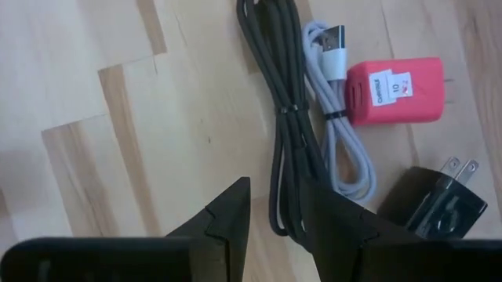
Input: What's the lateral misalignment of the pink charger near 394,87 relative to the jaws? [mm]
Output: right: 60 millimeters
Input: How should I move — left/right, up/down — so the gripper aims at the small black adapter near 431,204? [mm]
Output: right: 82 millimeters, then down: 19 millimeters
Input: How far should the fingers shift up or down, in the wrist frame, to be in line with the pink charger near 394,87? [mm]
Output: up: 38 millimeters
Input: How far should I advance the hand so its fingertips are level with the pink charger near 394,87? [mm]
Output: around 30 millimeters
Input: Estimate how much forward motion is left before the fingertips draw even with the small black adapter near 431,204. [mm]
Output: around 14 millimeters
